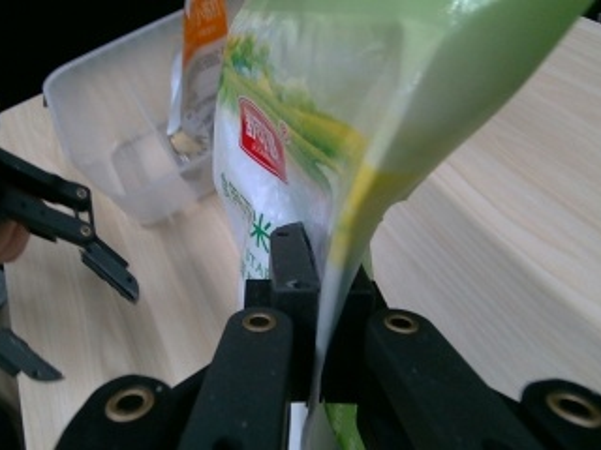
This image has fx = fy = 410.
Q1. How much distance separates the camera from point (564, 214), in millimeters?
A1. Estimated at 304 millimeters.

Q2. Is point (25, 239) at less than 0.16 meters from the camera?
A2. no

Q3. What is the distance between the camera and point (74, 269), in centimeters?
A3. Depth: 33.0 centimeters.

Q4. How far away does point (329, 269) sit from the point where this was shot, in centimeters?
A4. Maybe 7.4 centimeters.

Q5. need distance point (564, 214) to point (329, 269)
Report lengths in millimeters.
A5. Approximately 293 millimeters.

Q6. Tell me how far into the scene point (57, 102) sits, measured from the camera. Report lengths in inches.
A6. I'd estimate 13.0 inches.

